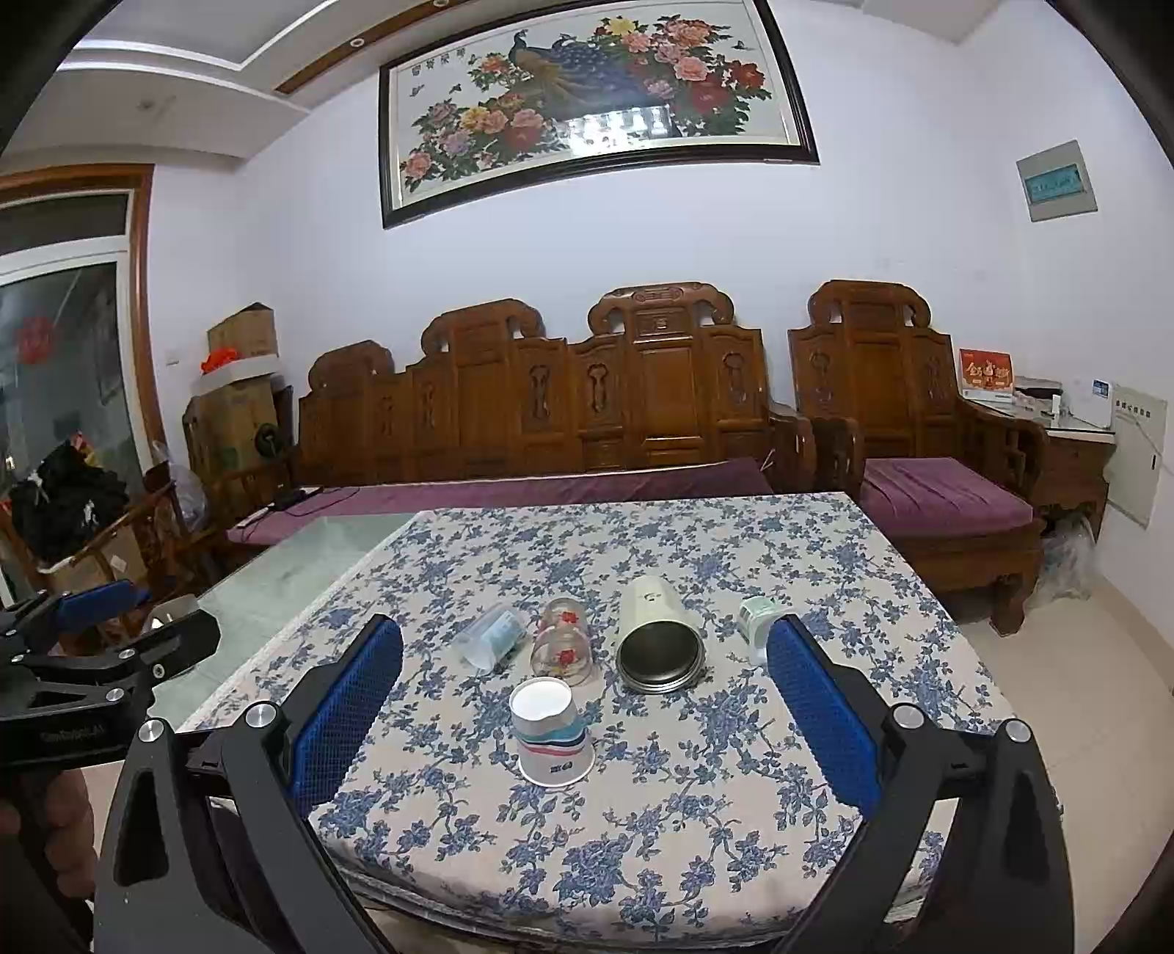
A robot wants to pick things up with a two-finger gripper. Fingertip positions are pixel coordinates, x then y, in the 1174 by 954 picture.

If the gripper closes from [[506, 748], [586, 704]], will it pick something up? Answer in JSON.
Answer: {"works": true}

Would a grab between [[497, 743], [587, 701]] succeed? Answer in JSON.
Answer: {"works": true}

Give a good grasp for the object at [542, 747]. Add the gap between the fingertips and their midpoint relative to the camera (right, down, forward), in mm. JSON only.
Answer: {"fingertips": [[503, 735], [592, 715]], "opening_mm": 79, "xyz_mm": [-31, 197, 348]}

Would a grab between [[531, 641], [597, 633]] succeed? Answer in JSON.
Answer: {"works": true}

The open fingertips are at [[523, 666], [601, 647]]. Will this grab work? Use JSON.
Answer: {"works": true}

